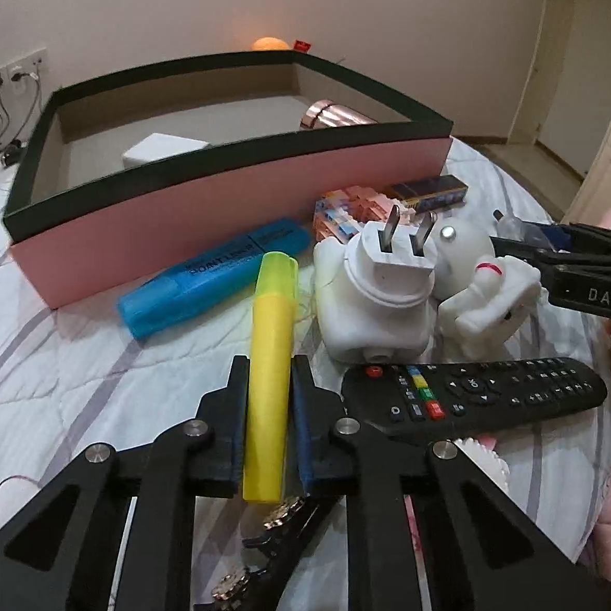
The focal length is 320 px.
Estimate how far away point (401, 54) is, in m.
1.298
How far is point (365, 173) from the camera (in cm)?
17.8
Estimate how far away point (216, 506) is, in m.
0.090
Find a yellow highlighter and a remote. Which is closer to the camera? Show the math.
Yellow highlighter: pixel (275, 298), depth ≈ 11.9 cm
Remote: pixel (419, 404), depth ≈ 9.7 cm
Depths: 9.7 < 11.9
Closer: remote
